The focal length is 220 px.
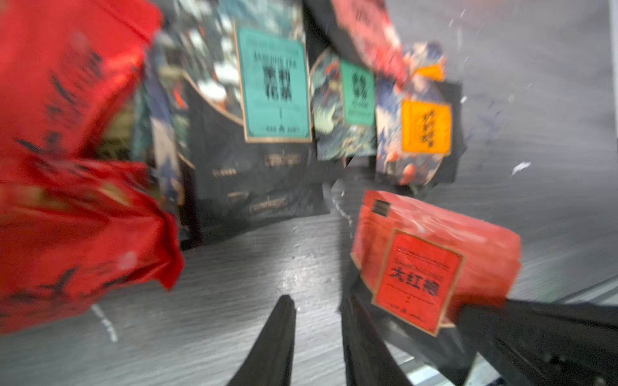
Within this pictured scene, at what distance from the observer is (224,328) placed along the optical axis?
123mm

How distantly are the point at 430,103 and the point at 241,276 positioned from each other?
16.9cm

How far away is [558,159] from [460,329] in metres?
0.31

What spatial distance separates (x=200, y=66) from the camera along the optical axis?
0.284ft

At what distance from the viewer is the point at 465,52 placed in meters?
0.21

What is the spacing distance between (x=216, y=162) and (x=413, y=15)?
0.20m

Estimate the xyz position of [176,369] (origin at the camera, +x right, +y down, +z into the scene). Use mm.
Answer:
(-72, 90, 114)

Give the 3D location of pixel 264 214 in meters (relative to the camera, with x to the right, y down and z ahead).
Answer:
(-0.025, 0.013, 0.113)

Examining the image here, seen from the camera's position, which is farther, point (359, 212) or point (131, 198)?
point (359, 212)

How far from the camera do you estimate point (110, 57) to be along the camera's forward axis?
0.09m

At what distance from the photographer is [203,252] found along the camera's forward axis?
0.393ft

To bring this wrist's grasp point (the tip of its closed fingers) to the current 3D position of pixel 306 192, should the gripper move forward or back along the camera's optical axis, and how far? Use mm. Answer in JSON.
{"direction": "forward", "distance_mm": 26}

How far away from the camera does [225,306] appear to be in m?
0.12

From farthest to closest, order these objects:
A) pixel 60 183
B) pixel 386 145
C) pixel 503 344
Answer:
pixel 386 145, pixel 503 344, pixel 60 183

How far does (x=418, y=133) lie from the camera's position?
0.497 ft

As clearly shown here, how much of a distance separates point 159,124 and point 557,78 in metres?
0.43

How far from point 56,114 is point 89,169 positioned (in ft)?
0.09

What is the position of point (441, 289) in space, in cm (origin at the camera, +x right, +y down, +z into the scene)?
(6.5, 4.9, 11.0)

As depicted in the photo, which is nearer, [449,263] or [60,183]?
[60,183]

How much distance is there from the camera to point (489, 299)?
4.03 inches

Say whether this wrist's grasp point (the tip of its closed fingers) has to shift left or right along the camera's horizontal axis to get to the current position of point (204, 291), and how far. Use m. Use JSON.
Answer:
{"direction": "left", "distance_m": 0.060}

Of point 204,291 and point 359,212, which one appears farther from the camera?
point 359,212

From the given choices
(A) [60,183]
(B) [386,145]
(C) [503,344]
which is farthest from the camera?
(B) [386,145]

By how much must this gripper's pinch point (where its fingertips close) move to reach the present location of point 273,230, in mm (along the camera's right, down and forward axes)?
(-24, -26, 38)

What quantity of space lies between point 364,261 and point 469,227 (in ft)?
0.19

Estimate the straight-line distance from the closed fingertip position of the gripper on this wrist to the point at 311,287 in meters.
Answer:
0.05

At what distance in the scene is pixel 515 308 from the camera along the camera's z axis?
0.10 meters
